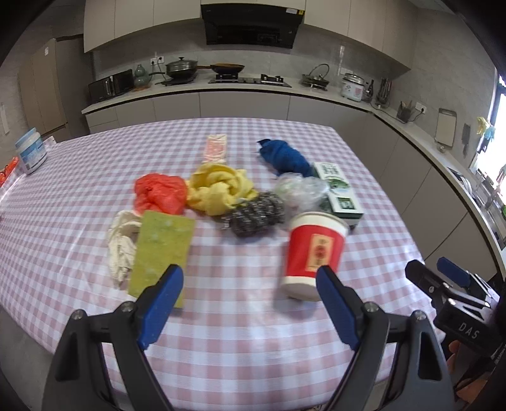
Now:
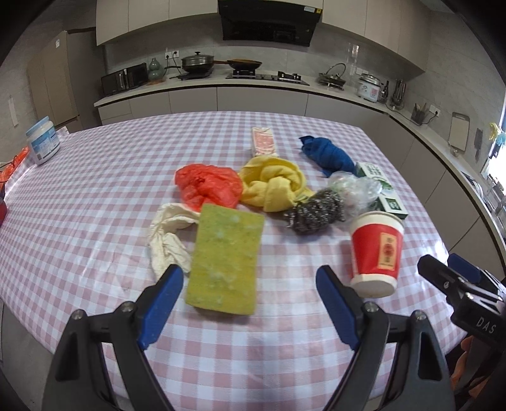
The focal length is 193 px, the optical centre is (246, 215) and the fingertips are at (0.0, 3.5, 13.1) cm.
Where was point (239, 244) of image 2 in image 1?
[171, 245]
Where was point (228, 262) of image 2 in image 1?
[160, 260]
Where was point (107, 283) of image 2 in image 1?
[78, 279]
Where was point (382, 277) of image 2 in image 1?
[308, 280]
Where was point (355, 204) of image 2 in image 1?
[298, 205]
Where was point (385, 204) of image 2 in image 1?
[335, 204]
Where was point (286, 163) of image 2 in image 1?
[227, 169]
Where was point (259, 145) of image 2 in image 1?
[209, 153]
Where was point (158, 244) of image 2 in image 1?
[114, 245]
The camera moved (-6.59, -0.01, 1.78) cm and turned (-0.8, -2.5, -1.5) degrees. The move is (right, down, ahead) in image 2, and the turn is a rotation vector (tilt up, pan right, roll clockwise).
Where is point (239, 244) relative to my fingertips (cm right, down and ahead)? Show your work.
Match in image 1: (171, 245)
Lens distortion: too large to triangulate
Depth by eye ≈ 17.8 cm
Right of the camera = (x - centre x) · depth / focal length = (239 - 246) · 17.8 / 193 = -0.6 cm
Down from the camera = (y - centre y) · depth / focal length = (244 - 215) · 17.8 / 193 = 2.7 cm
Offset = (right, down, depth) - fingertips = (-0.6, 2.7, 17.8) - (0.0, 3.5, 13.1) = (-0.6, -0.8, 4.7) cm
Between the fingers? no
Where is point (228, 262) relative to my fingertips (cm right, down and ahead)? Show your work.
Match in image 1: (160, 260)
Lens distortion: too large to triangulate
Depth by eye ≈ 17.0 cm
Right of the camera ≈ -1.6 cm
Down from the camera ≈ 4.3 cm
Offset = (right, down, depth) - fingertips = (-1.6, 4.3, 17.0) - (0.0, 3.5, 13.1) = (-1.6, 0.8, 3.9) cm
Between the fingers? no
